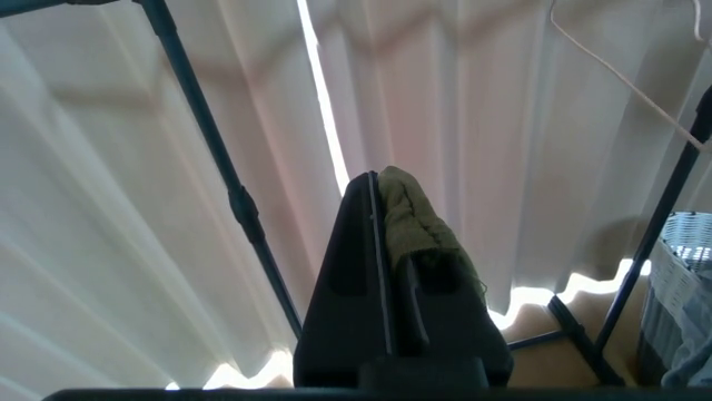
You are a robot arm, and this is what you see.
Depth reading at pixel column 512, row 70? 67.9 centimetres
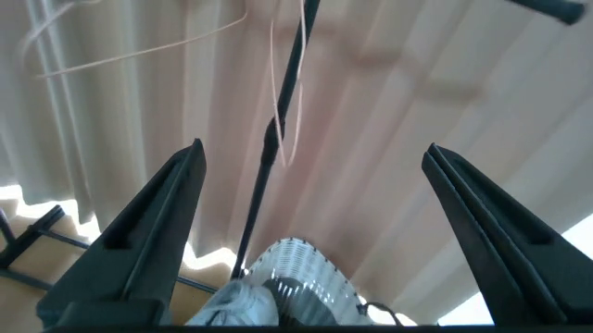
Depth reading at pixel column 271, row 63? 69.2 centimetres
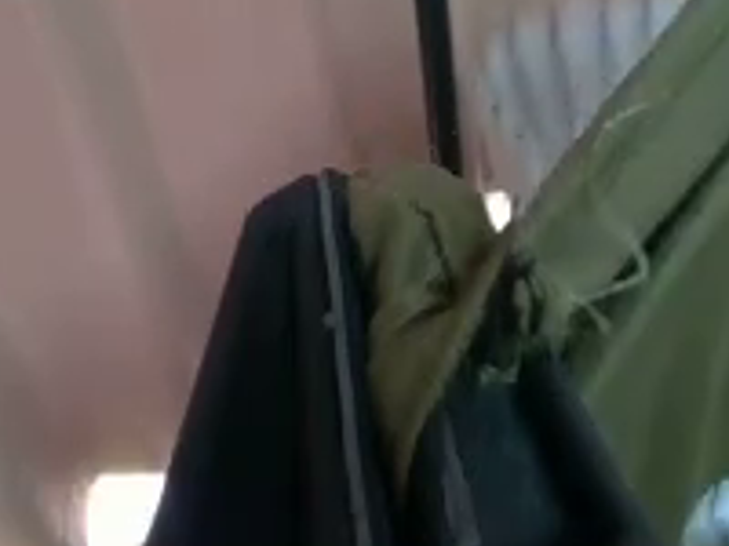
Depth reading at pixel column 85, row 500? 115.9 centimetres
